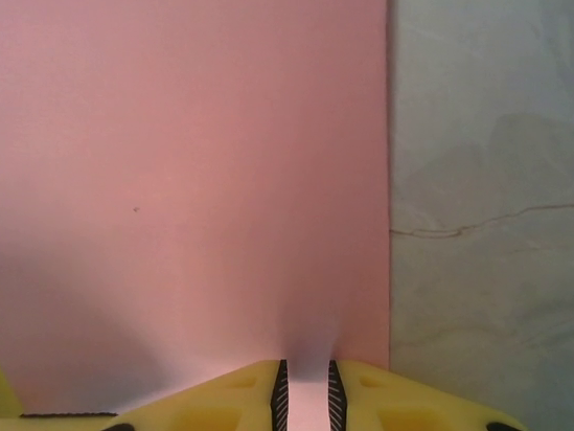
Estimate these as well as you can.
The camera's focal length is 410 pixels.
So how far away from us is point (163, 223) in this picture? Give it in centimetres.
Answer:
9cm
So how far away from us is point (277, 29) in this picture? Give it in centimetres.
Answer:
6cm
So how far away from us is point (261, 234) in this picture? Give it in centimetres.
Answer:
8cm
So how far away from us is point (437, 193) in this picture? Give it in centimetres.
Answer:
6cm
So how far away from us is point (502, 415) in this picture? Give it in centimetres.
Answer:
6cm
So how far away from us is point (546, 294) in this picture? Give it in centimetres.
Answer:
6cm
